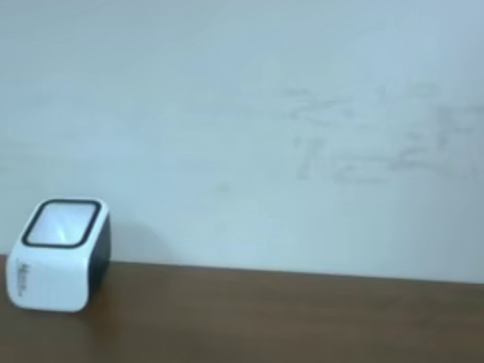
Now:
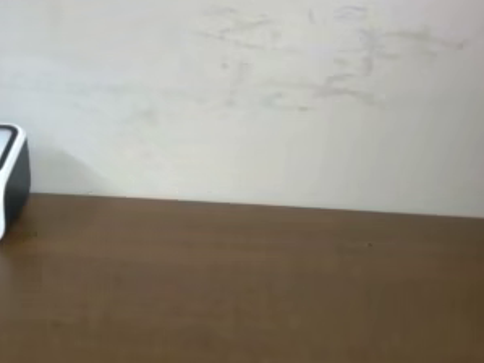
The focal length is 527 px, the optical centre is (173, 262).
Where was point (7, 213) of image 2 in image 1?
[90, 283]
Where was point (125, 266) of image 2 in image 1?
[200, 337]
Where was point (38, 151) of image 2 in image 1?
[119, 223]
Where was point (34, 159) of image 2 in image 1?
[115, 231]
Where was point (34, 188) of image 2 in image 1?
[114, 257]
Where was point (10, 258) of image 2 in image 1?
[91, 326]
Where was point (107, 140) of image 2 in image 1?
[183, 212]
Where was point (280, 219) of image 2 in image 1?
[354, 290]
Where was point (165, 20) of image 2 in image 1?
[240, 102]
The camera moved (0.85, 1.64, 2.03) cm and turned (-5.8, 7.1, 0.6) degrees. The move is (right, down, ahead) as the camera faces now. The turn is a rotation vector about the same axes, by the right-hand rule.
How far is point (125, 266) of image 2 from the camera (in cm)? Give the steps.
Same point in image 1: (200, 337)
Lens distortion: small
Without the rotation = (200, 337) rotated by (5.8, -7.1, -0.6) degrees = (135, 283)
Parallax in y = 283 - 266 = 17 px
Pixels from centre = 283 - 262 = 21 px
Depth = (focal length * move down - pixels from centre * move ahead) / parallax = (527 * 1.64 - 21 * 2.03) / 17 = (864.28 - 42.63) / 17 = 821.65 / 17 = 48.3 cm
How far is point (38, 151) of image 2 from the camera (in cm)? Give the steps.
Same point in image 1: (119, 223)
Lens distortion: small
Without the rotation = (119, 223) rotated by (5.8, -7.1, -0.6) degrees = (50, 168)
Parallax in y = 168 - 151 = 17 px
Pixels from centre = 168 - 262 = -94 px
Depth = (focal length * move down - pixels from centre * move ahead) / parallax = (527 * 1.64 - (-94) * 2.03) / 17 = (864.28 - (-190.82)) / 17 = 1055.1 / 17 = 62.1 cm
